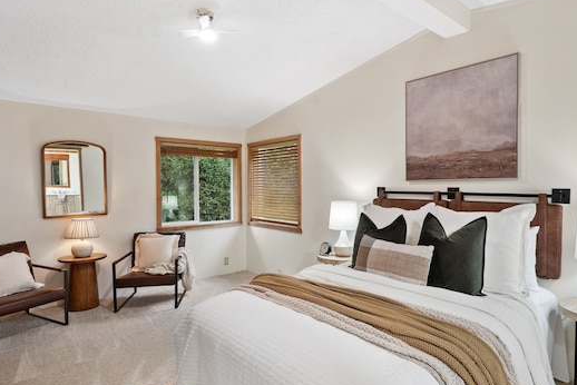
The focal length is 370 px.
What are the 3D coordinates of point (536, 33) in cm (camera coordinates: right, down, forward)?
(182, -116, 261)

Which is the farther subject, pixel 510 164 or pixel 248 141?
pixel 248 141

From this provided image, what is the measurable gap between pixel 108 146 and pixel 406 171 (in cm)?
342

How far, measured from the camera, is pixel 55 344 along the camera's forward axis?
322 cm

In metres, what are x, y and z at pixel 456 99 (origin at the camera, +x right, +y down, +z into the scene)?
(1.43, -0.79, 3.07)

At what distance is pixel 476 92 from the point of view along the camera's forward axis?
2.94 m

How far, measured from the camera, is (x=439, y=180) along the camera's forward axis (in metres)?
3.24

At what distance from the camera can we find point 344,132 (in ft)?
13.4

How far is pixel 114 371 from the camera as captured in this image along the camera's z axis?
2.76m

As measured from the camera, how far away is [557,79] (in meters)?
2.52

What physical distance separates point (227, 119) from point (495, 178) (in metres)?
3.44

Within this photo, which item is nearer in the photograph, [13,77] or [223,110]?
[13,77]

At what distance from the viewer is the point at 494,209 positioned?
2.81m

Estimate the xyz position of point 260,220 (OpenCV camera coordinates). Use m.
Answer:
(-0.41, 0.42, 5.40)

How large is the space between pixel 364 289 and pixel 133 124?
3.63m

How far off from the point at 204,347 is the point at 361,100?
288 cm

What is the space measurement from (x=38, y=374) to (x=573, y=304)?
146 inches

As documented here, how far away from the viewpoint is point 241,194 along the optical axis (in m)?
5.58

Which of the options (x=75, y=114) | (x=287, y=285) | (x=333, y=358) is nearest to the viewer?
(x=333, y=358)

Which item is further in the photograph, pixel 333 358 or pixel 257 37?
pixel 257 37

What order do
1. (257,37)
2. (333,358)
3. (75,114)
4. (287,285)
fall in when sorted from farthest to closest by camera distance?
(75,114) > (257,37) > (287,285) > (333,358)

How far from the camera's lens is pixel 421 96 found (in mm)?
3313

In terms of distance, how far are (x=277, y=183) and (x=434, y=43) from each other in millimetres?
2632
